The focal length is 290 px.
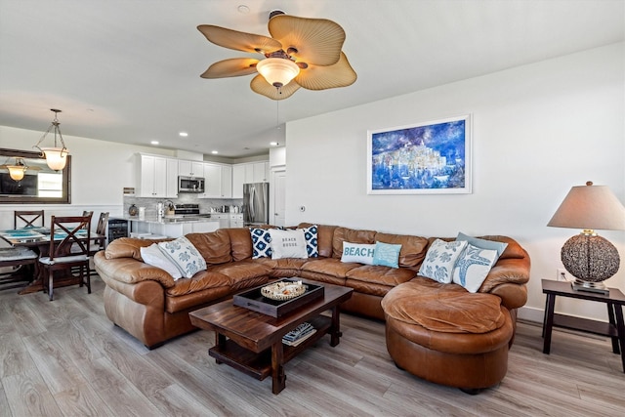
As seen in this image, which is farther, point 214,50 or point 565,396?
point 214,50

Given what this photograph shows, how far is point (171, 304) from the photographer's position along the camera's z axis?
246 cm

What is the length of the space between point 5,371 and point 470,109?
4750 mm

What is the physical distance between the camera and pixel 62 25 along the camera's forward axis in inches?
88.0

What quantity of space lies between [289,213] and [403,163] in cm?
216

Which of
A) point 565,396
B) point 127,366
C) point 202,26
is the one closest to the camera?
point 202,26

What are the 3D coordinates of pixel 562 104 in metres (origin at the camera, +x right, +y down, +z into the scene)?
(2.42, -1.01, 2.79)

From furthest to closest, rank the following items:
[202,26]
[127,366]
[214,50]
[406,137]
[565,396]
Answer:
[406,137]
[214,50]
[127,366]
[565,396]
[202,26]

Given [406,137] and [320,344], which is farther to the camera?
[406,137]

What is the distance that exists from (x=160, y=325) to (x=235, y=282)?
2.57ft

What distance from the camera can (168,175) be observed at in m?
6.96

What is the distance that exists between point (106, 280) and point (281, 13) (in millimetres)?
2734

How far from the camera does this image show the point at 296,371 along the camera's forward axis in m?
2.12

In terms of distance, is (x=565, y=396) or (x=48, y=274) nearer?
(x=565, y=396)

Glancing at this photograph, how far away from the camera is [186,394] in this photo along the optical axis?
73.4 inches

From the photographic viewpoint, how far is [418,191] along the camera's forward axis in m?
3.59

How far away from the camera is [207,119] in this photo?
15.6ft

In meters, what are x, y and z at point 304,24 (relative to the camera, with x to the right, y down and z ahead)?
(-0.04, -0.97, 1.52)

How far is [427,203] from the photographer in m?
3.56

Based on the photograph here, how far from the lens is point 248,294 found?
7.48ft

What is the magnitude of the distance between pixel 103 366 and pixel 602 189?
160 inches

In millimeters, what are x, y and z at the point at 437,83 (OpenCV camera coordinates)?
(1463, -1457, 3363)

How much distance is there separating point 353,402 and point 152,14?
297 centimetres
